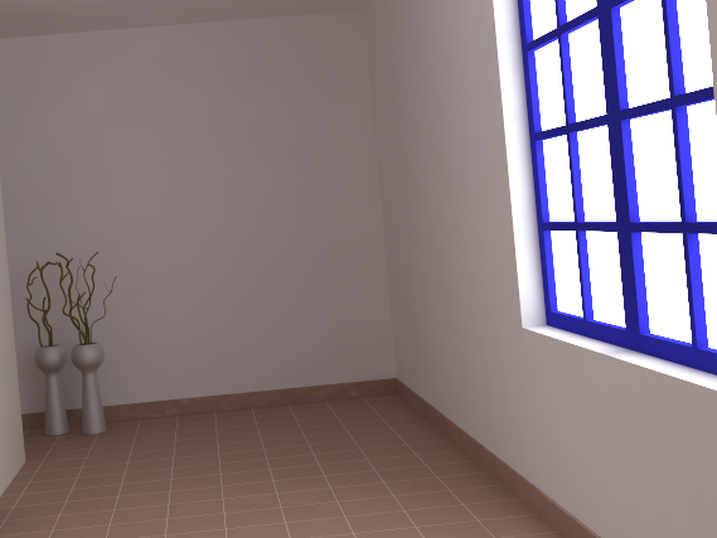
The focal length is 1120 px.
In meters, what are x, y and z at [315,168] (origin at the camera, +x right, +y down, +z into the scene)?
(-0.28, -0.65, 7.21)

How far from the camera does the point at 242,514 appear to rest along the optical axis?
4639mm

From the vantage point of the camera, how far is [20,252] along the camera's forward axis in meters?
6.96

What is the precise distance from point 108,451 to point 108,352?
1.08 meters

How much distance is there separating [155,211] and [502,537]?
372cm

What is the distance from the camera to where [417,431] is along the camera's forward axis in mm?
6076

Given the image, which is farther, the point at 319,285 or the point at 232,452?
the point at 319,285

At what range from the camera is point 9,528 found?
4.66 metres

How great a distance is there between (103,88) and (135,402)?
2.02 metres

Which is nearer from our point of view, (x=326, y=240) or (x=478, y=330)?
(x=478, y=330)

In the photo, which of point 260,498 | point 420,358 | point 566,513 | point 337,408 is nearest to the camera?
point 566,513

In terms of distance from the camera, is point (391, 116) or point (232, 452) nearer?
point (232, 452)

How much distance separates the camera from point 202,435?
6399mm

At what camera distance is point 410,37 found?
5857 mm

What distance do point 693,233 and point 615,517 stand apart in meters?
1.01

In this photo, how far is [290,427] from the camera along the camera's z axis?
644 cm

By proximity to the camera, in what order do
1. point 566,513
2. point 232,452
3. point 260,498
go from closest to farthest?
1. point 566,513
2. point 260,498
3. point 232,452

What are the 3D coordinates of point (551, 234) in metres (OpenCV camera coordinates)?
(0.72, -0.13, 4.29)

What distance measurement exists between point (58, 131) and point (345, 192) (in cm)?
189

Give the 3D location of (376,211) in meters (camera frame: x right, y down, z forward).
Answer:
(0.11, -0.38, 7.28)

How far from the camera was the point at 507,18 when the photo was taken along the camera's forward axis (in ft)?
14.1

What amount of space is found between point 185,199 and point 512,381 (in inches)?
125

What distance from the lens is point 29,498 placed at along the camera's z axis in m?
5.17
